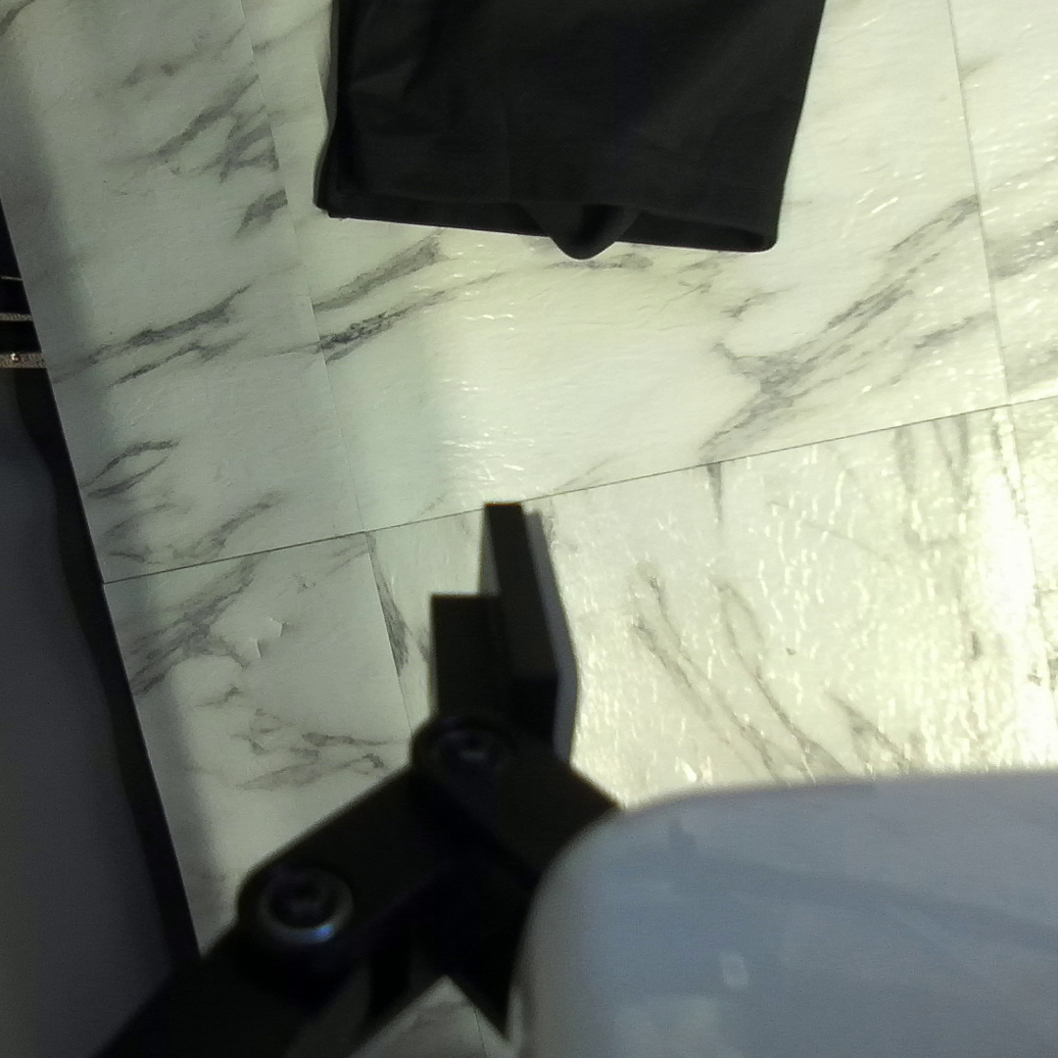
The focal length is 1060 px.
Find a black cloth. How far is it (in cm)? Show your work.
Location: (580, 122)
Edge pixels: (332, 129), (795, 129)
Apparent span = 795 − 332 = 463 px
True span ≈ 21.4 cm
Depth = focal length × true span ÷ apparent span = 1060 × 21.4 ÷ 463 = 49.0 cm
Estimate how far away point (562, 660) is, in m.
0.11
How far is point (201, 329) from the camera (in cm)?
55.4
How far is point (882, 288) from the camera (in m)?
0.48
